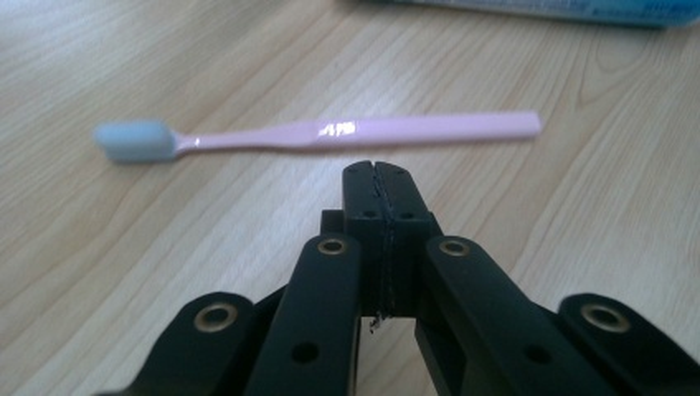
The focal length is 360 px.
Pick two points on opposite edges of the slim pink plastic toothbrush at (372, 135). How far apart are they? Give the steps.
True size ≈ 18.6 cm
Opposite edges: (98, 142), (537, 132)
Size in pixels = √((537 - 98)² + (142 - 132)²) = 439 px
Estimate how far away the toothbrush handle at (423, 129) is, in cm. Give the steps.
True size ≈ 10.3 cm
Opposite edges: (317, 135), (539, 124)
Size in pixels = √((539 - 317)² + (135 - 124)²) = 222 px
Depth = focal length × true size / size in pixels = 360 × 10.3 / 222 = 16.7 cm
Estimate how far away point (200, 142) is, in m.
0.151
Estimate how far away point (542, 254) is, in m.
0.146
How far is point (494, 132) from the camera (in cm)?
16.3
